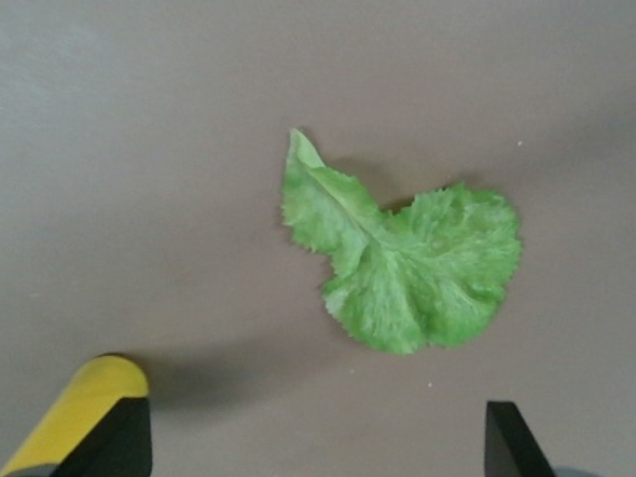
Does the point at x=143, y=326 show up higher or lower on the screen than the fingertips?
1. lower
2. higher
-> 2
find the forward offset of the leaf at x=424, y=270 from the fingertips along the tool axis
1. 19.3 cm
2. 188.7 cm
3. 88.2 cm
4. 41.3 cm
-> 1
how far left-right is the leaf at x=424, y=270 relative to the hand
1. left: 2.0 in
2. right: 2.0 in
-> 2
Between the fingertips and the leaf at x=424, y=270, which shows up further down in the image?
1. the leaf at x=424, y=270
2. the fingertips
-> 2
